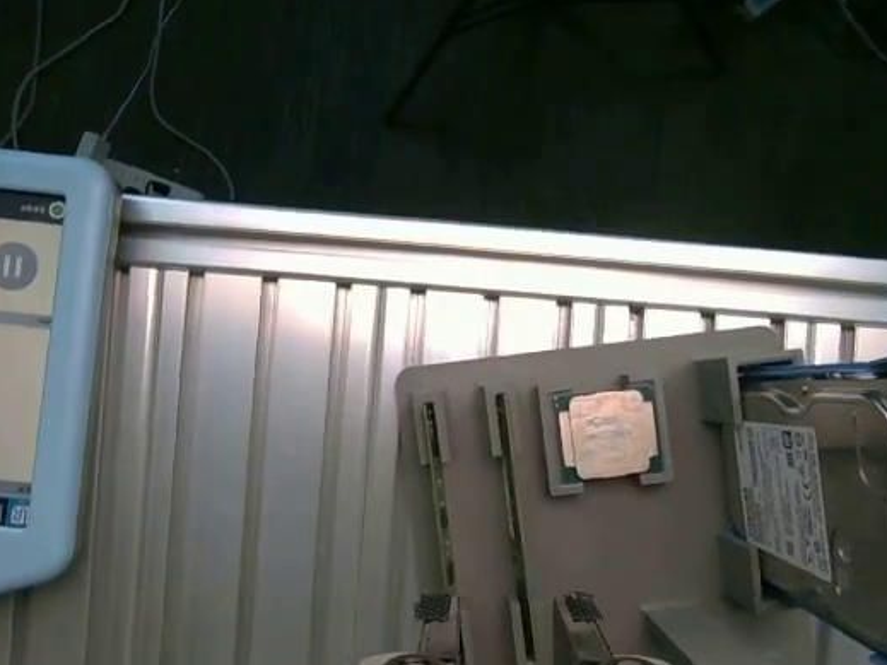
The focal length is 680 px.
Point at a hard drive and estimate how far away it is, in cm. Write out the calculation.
Position in the image: (863, 523)
Edges: (856, 365), (872, 649)
Size in pixels = √((872 − 856)² + (649 − 365)²) = 284 px
Physical size ≈ 10.4 cm
Distance = focal length × physical size ÷ size in pixels = 680 × 10.4 ÷ 284 = 24.9 cm
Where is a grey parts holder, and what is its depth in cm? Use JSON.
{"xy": [503, 532], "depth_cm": 35.6}
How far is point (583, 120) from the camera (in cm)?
120.3
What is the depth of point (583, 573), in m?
0.357
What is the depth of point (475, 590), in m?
0.355
